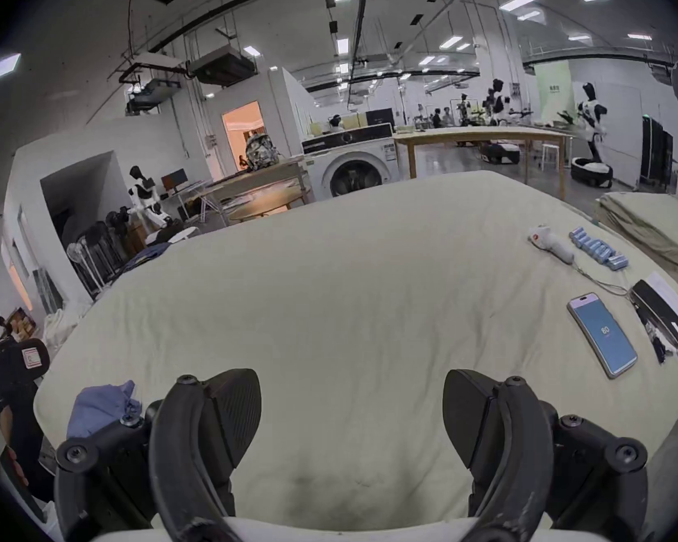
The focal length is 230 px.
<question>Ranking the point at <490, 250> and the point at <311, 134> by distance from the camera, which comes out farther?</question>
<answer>the point at <311, 134></answer>
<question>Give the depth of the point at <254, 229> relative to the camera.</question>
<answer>92 cm</answer>
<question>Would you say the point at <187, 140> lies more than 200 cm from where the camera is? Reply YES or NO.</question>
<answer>YES</answer>
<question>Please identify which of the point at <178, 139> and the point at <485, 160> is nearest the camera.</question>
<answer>the point at <485, 160></answer>
